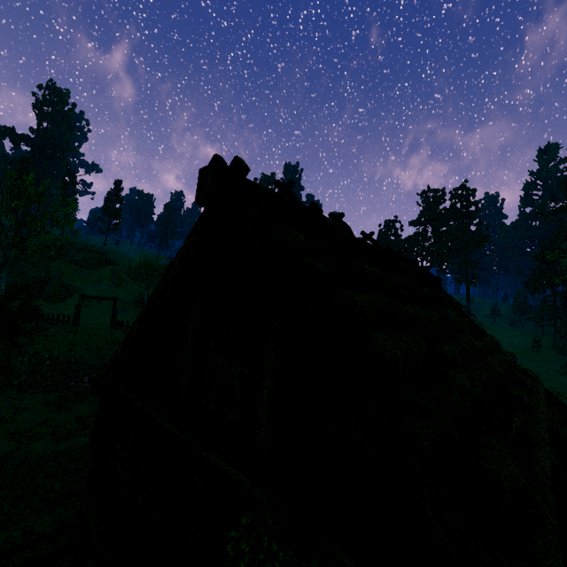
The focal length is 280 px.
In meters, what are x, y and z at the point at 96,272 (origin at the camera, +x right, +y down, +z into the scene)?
(-38.58, -2.28, 58.38)

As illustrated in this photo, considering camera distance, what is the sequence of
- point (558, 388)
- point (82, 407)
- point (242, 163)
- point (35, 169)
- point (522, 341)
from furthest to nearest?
point (35, 169) > point (522, 341) > point (558, 388) > point (82, 407) > point (242, 163)

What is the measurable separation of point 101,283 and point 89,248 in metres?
8.56

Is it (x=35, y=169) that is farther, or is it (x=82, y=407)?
(x=35, y=169)

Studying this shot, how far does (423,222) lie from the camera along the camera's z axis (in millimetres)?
70312

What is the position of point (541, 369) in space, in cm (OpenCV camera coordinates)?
(3709, 1241, 4072)

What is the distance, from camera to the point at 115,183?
6656 cm

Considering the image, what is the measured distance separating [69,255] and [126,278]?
11.1 m

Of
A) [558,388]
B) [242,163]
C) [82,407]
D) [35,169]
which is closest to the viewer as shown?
[242,163]

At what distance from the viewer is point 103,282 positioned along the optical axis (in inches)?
2274

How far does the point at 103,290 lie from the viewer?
181 feet

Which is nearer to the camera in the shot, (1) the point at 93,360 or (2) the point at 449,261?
(1) the point at 93,360

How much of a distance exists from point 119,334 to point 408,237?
6063 cm

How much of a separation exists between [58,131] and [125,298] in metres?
55.2

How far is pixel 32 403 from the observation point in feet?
46.1

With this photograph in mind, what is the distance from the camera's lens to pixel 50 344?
86.8 feet

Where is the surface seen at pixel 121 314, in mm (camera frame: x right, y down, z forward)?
(-26484, 5007, 46438)

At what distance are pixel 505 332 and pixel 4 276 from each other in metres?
97.3

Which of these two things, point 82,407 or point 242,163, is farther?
point 82,407

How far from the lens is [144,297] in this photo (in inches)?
1984

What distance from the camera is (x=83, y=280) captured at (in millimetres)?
56094

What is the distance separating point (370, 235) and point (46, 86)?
100290mm

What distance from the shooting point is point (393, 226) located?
73.0 meters
